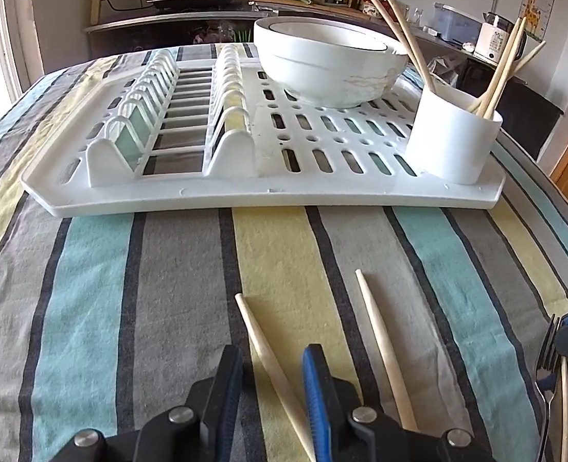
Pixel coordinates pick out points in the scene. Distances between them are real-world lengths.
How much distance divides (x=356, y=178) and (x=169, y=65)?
27.3 cm

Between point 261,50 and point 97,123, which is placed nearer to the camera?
point 97,123

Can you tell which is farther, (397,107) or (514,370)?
(397,107)

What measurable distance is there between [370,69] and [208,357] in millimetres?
247

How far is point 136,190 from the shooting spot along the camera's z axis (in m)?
0.170

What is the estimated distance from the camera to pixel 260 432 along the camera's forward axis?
0.103 m

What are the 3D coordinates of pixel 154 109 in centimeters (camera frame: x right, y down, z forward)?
(-10.8, -10.7, 24.2)

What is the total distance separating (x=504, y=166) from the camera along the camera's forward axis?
302mm

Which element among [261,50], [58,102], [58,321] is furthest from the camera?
[58,102]

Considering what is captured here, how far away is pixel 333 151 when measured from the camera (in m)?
0.233

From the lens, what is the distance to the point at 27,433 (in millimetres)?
80

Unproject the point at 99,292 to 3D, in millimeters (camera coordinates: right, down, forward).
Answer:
(-91, 28, 135)

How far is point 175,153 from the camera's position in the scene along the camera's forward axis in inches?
8.37

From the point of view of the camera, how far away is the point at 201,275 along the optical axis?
0.151m

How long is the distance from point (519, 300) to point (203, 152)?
23.9 centimetres

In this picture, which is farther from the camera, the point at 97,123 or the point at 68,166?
the point at 97,123

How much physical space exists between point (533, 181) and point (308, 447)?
1.277ft

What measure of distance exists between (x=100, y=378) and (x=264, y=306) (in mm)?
82

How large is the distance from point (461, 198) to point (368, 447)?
0.189 m

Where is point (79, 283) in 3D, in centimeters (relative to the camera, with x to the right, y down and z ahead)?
(-10.6, 2.4, 13.7)

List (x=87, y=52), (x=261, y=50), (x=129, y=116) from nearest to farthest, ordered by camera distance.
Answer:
(x=129, y=116) < (x=261, y=50) < (x=87, y=52)

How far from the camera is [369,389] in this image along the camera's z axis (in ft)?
0.394

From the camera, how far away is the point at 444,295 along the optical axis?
159 millimetres
